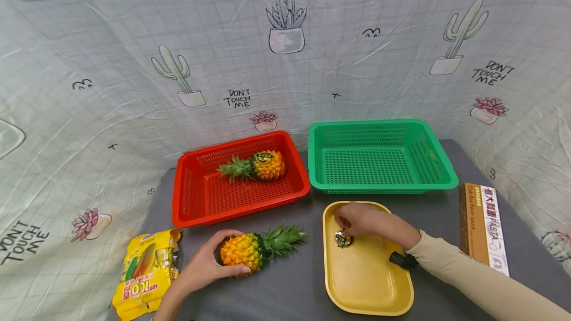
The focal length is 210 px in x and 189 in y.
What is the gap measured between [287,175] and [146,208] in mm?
455

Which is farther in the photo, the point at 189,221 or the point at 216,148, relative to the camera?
the point at 216,148

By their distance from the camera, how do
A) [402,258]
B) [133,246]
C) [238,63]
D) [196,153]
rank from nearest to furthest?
[402,258], [238,63], [133,246], [196,153]

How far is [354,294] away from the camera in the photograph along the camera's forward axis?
1.638ft

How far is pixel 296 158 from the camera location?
0.588 m

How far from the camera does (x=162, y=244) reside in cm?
51.5

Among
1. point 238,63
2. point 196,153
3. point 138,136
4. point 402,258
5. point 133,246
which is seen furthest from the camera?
point 196,153

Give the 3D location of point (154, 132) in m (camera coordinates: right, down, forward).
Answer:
(-0.387, -0.094, 0.608)

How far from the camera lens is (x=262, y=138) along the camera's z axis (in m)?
0.658

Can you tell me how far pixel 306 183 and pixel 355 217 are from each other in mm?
147

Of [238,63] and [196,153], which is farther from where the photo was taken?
[196,153]

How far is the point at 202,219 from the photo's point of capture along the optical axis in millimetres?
513

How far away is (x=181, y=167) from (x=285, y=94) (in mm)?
379

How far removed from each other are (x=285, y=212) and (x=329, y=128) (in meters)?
0.327

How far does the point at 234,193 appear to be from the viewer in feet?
2.144

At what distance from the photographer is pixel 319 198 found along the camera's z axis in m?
0.618

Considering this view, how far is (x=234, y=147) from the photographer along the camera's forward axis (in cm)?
66.8

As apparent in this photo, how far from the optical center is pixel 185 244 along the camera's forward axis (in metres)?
0.576

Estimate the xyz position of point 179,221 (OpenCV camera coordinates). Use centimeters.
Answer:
(-25.9, 15.6, 50.1)

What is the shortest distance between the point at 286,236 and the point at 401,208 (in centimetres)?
31.7

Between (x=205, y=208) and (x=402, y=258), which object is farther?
(x=205, y=208)

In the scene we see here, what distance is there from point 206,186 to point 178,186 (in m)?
0.109

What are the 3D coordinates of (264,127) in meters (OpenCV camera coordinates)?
(-0.073, -0.120, 0.659)
